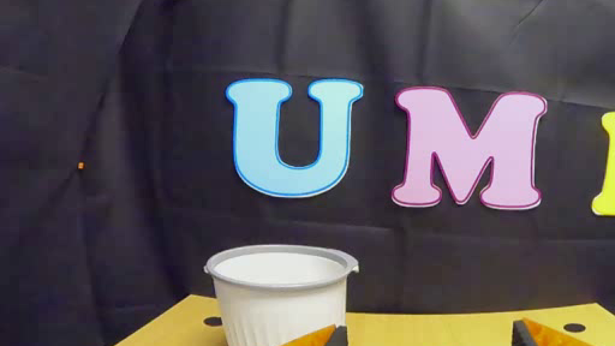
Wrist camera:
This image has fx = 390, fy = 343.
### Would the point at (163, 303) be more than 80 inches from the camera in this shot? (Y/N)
N

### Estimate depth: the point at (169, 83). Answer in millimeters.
985

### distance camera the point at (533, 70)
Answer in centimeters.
80.7

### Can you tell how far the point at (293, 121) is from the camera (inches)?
36.2

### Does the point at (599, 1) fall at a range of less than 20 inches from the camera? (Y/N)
N

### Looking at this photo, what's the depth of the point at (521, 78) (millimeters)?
813

